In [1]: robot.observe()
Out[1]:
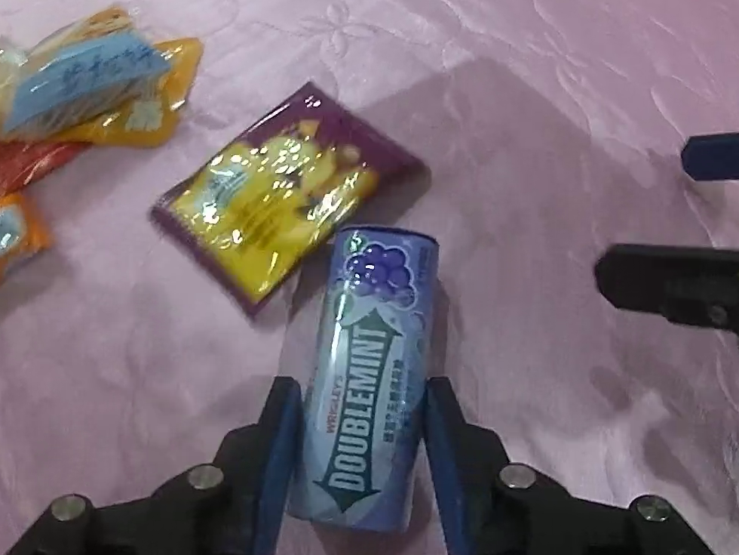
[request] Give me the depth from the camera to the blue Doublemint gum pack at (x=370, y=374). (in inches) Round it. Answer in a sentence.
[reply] Its depth is about 4 in.
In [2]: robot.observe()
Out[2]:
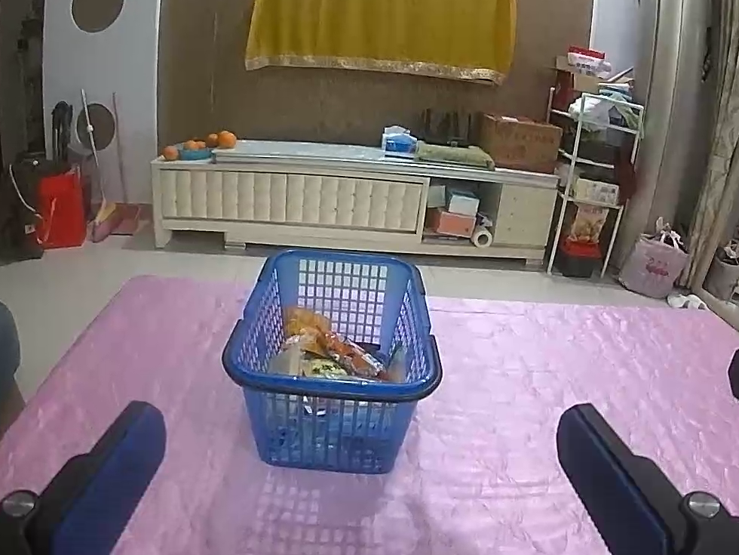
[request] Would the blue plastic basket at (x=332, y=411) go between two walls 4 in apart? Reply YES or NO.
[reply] NO
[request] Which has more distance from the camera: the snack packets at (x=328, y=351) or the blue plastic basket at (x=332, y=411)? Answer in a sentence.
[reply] I'd go with the snack packets.
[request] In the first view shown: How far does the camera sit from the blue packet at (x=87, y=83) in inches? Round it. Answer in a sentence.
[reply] That's 5 in.
